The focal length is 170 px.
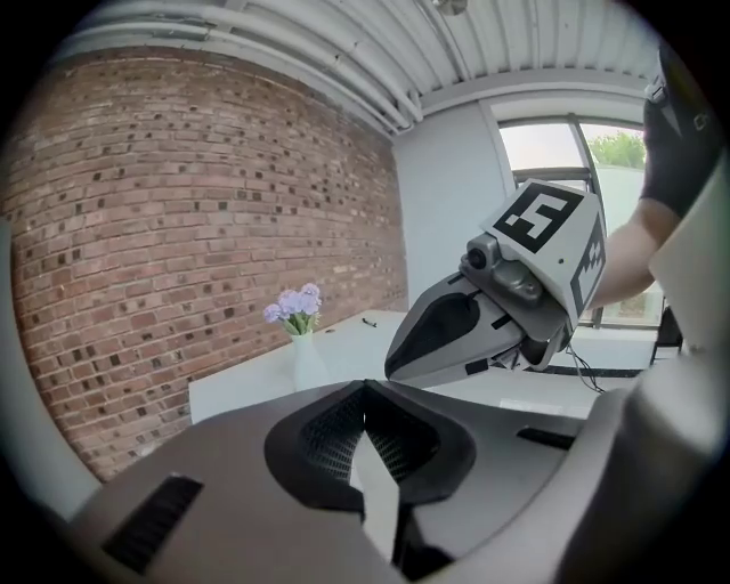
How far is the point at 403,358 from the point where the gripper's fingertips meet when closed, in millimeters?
37

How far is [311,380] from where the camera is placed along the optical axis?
0.448 metres

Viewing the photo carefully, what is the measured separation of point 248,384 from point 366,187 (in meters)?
1.565

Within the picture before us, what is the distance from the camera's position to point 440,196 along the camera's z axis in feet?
5.069

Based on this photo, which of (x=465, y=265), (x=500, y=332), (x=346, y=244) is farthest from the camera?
(x=346, y=244)

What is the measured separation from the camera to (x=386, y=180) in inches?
62.19

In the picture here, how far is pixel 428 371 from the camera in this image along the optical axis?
114 mm

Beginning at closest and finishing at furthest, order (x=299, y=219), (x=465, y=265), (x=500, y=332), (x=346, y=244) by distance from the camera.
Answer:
1. (x=500, y=332)
2. (x=465, y=265)
3. (x=299, y=219)
4. (x=346, y=244)

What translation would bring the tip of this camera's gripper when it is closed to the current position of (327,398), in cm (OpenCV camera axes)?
(-2.7, 0.3, -2.8)

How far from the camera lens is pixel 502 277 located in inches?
4.15

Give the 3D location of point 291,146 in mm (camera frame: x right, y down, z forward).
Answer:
(-440, -877, 810)

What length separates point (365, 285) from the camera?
1.387 meters

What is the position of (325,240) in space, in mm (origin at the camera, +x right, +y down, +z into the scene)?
(-249, -334, 1067)

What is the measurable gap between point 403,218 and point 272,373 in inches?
74.05

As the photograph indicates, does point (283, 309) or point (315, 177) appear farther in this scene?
point (315, 177)

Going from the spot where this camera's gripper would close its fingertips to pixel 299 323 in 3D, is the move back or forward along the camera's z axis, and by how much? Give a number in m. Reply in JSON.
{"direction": "forward", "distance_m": 0.306}

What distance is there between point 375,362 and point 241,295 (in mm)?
668

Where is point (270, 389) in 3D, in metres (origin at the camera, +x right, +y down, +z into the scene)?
(-0.322, 0.337, 0.506)

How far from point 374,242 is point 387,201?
51.5 centimetres

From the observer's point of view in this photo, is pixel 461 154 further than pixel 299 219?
Yes

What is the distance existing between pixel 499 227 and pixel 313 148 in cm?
129.1

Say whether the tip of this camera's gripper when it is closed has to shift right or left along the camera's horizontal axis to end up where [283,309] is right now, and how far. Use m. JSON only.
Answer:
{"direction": "left", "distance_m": 0.206}

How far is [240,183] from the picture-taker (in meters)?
0.639

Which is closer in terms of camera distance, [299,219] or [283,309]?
[283,309]

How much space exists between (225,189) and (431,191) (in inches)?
69.57

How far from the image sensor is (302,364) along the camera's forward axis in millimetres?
441

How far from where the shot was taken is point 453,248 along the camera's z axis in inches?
62.50
